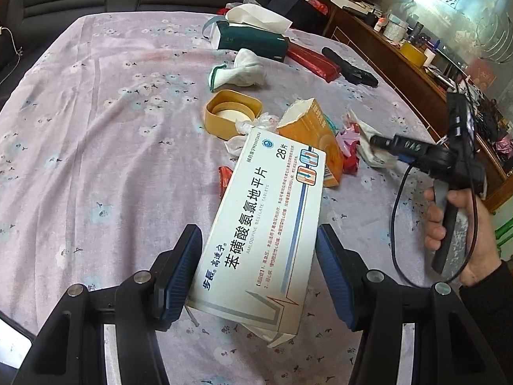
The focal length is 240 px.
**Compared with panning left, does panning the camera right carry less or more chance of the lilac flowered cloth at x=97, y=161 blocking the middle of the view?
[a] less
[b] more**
[a] less

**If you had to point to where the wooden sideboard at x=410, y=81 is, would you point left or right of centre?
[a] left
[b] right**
[b] right

